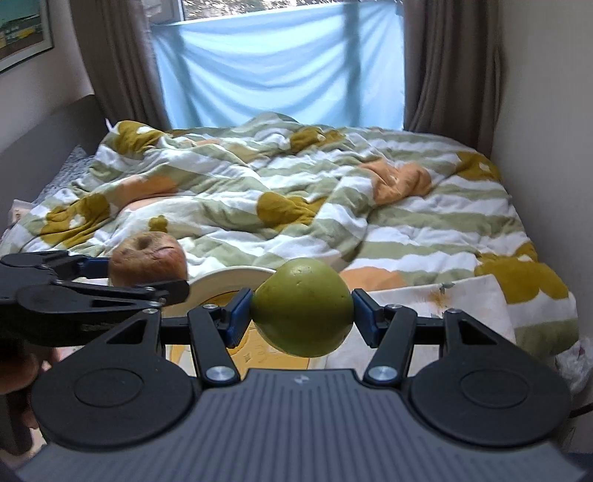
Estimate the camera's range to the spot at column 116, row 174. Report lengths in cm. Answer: 92.0 centimetres.
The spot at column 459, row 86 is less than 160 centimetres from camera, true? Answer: Yes.
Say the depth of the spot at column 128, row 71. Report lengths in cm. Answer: 106.7 centimetres.
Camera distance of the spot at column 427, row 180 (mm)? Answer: 769 millimetres.
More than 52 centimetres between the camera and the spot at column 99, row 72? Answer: Yes.
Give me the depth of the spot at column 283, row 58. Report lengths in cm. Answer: 118.8 centimetres.
